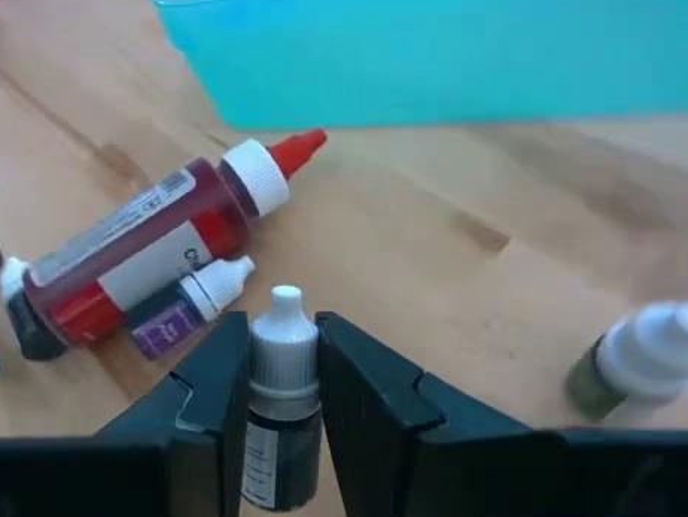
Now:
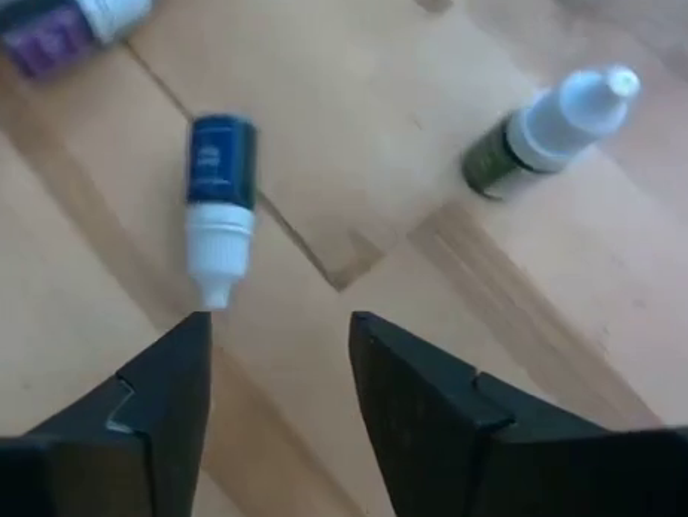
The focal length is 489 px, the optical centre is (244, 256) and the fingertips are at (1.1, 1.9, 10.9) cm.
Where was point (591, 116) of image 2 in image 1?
[676, 350]
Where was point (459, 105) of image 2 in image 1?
[547, 330]
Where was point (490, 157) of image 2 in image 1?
[590, 383]
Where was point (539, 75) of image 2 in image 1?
[624, 292]
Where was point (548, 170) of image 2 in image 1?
[658, 399]
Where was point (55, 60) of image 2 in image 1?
[172, 343]
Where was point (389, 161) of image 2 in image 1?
[486, 393]
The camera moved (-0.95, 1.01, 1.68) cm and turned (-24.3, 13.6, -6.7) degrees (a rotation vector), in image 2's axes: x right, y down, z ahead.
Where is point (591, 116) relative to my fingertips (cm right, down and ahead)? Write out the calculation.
In image 1: (676, 350)
Lens distortion: small
With the camera's turn undone = (676, 350) rotated by (24.3, -13.6, 6.7) degrees = (500, 177)
Shift in x = 500 - 591 = -91 px
Pixels from centre = 500 - 244 = 256 px
Depth = (focal length · move right - pixels from centre · move ahead) / shift = (489 · (-0.95) - 256 · 1.68) / (-91) = (-464.55 - 430.08) / (-91) = -894.63 / (-91) = 9.8 cm
Right of the camera = (x - centre x) · depth / focal length = (591 - 244) · 9.8 / 489 = 7.0 cm
Down from the camera = (y - centre y) · depth / focal length = (116 - 256) · 9.8 / 489 = -2.8 cm
From the fingertips = (right, down, depth) - fingertips = (7.0, -2.8, 9.8) - (1.1, 1.9, 10.9) = (5.9, -4.7, -1.1) cm
Would the fingertips close on that exact spot? no
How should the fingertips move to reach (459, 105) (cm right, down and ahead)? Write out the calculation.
In image 1: (547, 330)
Lens distortion: small
With the camera's turn undone = (547, 330) rotated by (24.3, -13.6, 6.7) degrees = (409, 147)
Shift in x = 409 - 459 = -50 px
Pixels from centre = 409 - 244 = 165 px
Depth = (focal length · move right - pixels from centre · move ahead) / shift = (489 · (-0.95) - 165 · 1.68) / (-50) = (-464.55 - 277.2) / (-50) = -741.75 / (-50) = 14.8 cm
Right of the camera = (x - centre x) · depth / focal length = (459 - 244) · 14.8 / 489 = 6.5 cm
Down from the camera = (y - centre y) · depth / focal length = (105 - 256) · 14.8 / 489 = -4.6 cm
From the fingertips = (right, down, depth) - fingertips = (6.5, -4.6, 14.8) - (1.1, 1.9, 10.9) = (5.4, -6.5, 3.9) cm
Would the fingertips close on that exact spot? no
